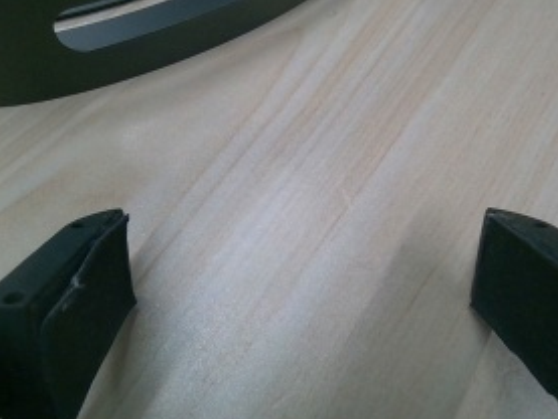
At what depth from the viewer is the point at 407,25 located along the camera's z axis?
5.96 inches

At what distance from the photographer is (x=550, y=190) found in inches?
5.02

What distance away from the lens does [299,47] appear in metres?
0.148

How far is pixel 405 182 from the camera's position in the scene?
12.7 cm

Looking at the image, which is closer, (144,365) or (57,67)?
(144,365)

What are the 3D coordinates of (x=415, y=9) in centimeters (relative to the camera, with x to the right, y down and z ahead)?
(4.8, -7.1, 15.5)

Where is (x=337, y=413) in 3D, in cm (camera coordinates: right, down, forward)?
(1.3, 4.7, 10.2)

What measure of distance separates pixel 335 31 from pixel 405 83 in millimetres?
32

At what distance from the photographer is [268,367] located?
105 millimetres

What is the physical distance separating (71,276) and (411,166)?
0.095 meters

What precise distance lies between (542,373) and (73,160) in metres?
0.125

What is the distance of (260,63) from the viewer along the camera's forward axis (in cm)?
14.5

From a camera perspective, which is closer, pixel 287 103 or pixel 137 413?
pixel 137 413

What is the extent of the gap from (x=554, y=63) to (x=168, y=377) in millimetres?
153

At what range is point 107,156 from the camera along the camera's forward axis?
0.420ft

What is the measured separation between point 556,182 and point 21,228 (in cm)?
15.2

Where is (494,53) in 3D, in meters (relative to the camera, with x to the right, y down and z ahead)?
(0.071, -0.052, 0.147)

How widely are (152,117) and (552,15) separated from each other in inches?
5.64

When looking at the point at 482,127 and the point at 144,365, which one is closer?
the point at 144,365

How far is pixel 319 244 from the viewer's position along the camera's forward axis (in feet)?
0.390

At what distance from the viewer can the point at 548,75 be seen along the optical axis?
0.144 m
